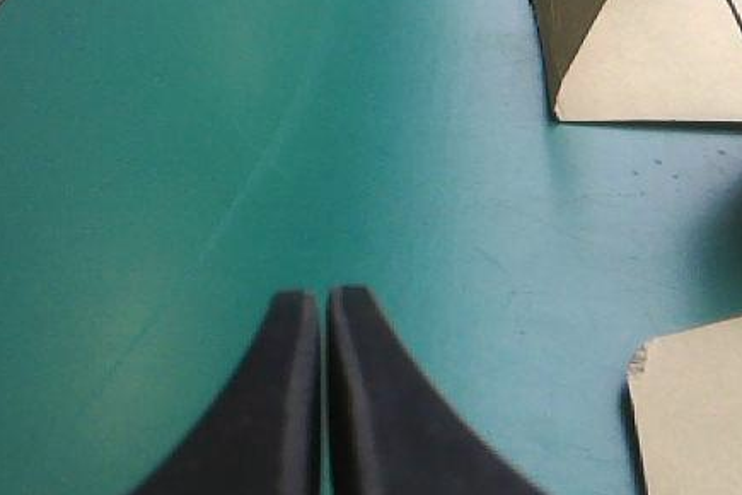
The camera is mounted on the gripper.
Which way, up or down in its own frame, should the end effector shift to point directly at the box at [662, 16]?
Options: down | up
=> down
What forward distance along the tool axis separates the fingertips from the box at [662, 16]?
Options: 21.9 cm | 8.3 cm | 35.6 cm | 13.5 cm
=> 35.6 cm
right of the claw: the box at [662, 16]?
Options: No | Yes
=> Yes
